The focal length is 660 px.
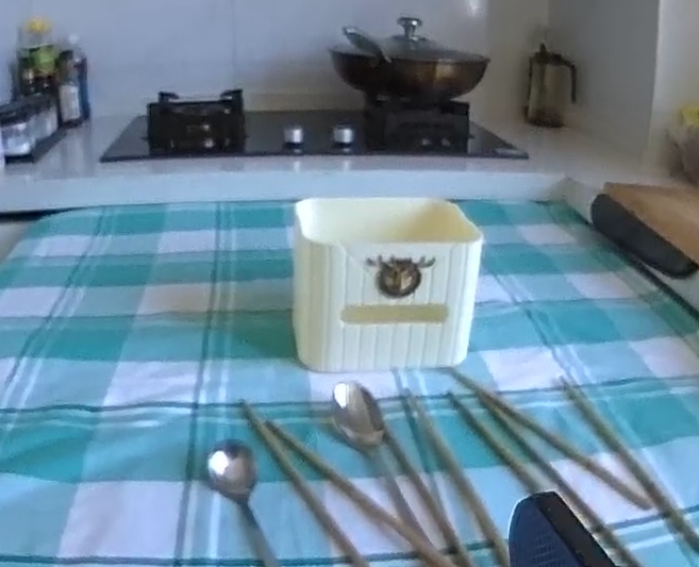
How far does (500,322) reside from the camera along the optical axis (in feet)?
2.290

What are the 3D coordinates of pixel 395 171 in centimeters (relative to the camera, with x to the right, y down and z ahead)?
(7.5, -17.5, 102.9)

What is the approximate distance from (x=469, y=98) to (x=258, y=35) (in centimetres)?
53.7

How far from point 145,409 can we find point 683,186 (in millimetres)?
996

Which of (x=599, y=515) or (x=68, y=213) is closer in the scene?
(x=599, y=515)

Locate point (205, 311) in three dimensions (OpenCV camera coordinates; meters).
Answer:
(-0.153, 0.029, 0.693)

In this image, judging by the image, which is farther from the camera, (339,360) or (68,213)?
(68,213)

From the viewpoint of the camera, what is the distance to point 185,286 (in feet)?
2.456

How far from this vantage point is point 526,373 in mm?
610

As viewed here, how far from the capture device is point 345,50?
120.3cm

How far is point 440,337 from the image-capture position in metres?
0.597

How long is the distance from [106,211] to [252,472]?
65.2cm

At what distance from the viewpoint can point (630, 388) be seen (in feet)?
1.937

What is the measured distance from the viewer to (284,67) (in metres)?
1.493

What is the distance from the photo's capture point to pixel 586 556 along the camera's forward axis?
91 millimetres

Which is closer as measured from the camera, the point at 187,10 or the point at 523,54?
the point at 187,10

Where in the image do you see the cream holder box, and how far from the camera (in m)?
[386, 287], 0.566 m

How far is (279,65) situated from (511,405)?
115.7 centimetres
